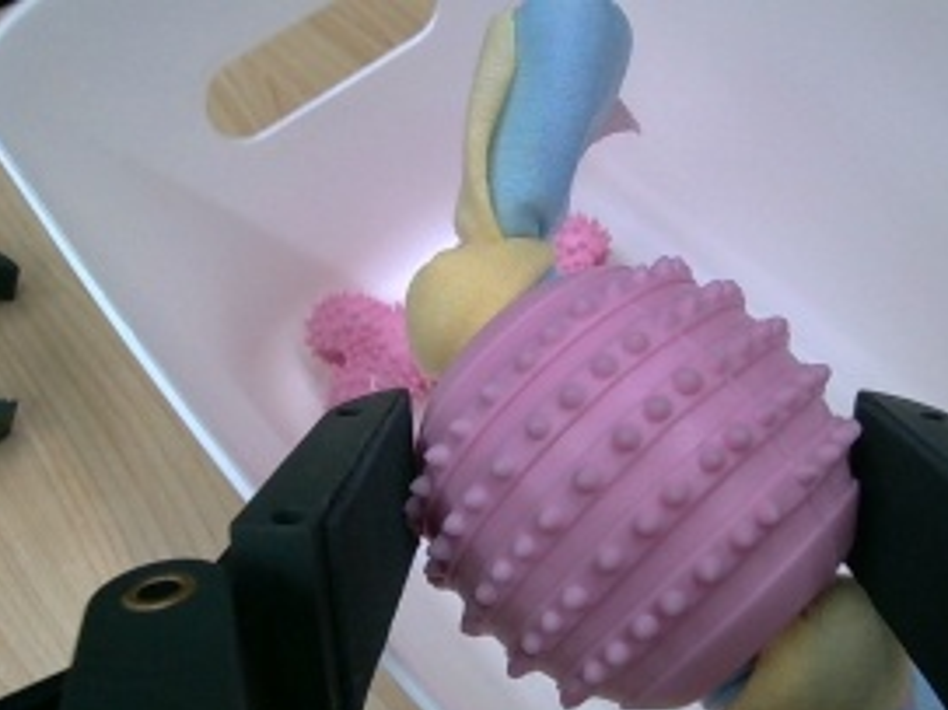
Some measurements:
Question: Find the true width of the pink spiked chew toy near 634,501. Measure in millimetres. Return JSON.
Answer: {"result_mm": 50}

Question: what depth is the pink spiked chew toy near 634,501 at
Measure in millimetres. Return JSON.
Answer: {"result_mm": 78}

